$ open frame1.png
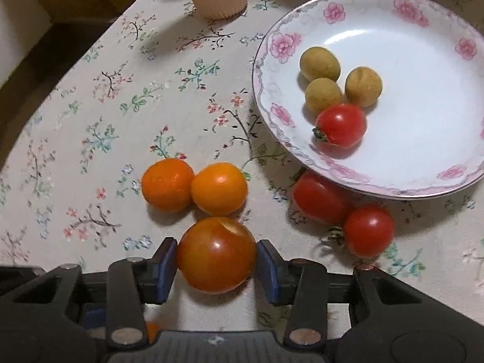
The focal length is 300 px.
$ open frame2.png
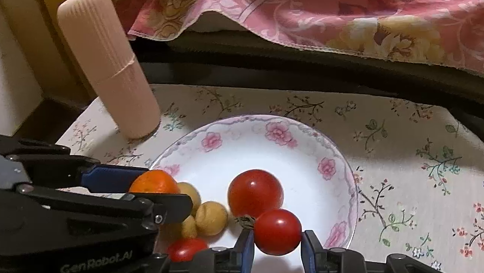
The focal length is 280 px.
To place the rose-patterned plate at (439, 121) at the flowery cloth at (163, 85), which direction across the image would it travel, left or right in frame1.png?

left

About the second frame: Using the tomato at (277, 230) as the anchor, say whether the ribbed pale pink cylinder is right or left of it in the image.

left

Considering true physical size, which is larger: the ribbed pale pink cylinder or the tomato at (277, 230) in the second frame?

ribbed pale pink cylinder

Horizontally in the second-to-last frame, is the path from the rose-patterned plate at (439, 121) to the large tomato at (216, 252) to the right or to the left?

left

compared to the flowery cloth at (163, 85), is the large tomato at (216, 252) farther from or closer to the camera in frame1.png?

closer

